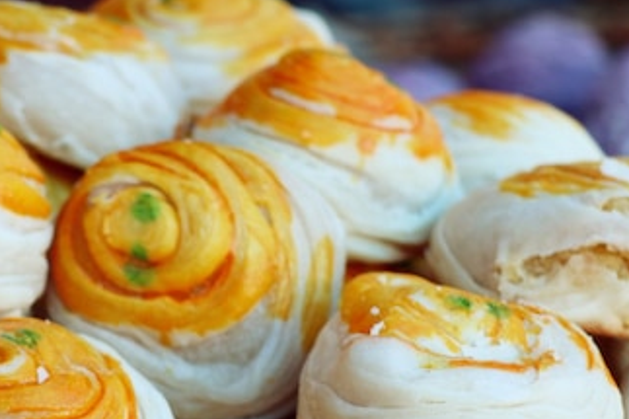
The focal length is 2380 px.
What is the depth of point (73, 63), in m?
0.60
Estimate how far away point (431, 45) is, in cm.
117.4
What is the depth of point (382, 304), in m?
0.53
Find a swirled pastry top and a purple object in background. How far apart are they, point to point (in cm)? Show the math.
Swirled pastry top: at (612, 244), depth: about 55.6 cm
Purple object in background: at (544, 61), depth: about 109.9 cm
Gap across the image: about 13.0 cm
Depth gap = 109.9 - 55.6 = 54.3 cm
Straight-line distance = sqrt(gap across the image^2 + depth gap^2) = sqrt(13.0^2 + 54.3^2) = 55.8 cm
